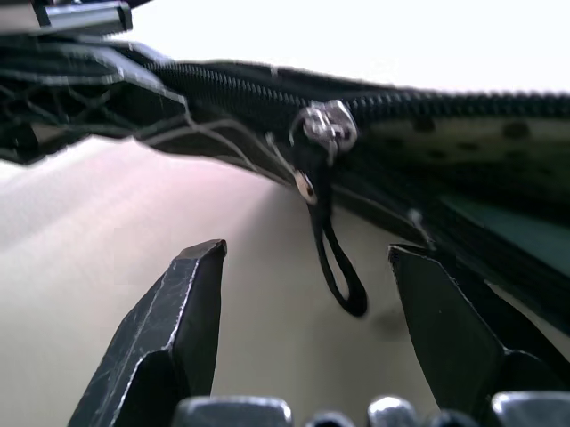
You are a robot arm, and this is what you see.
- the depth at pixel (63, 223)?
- 0.195 m
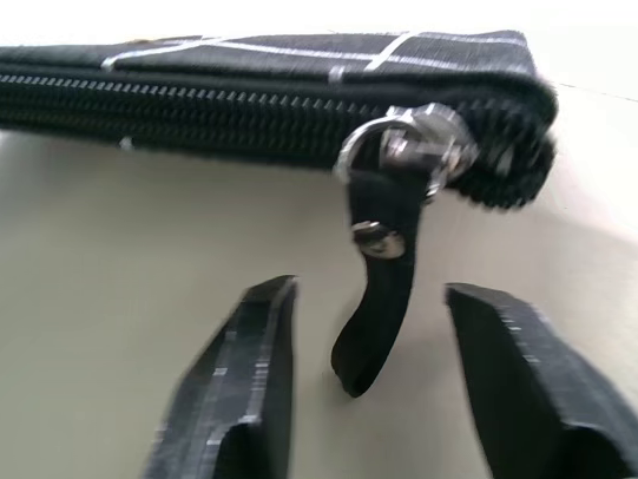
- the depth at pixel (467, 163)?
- 0.083 m
